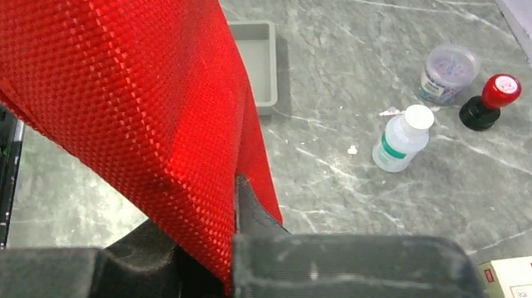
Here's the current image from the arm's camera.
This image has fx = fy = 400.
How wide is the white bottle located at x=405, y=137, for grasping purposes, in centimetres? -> About 4.2 cm
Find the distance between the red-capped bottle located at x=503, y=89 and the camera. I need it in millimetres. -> About 434 mm
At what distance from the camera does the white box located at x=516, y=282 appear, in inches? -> About 14.9 in
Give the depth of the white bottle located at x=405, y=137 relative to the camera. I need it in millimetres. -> About 414 mm
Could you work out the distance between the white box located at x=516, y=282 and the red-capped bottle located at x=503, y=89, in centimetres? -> About 20.3 cm
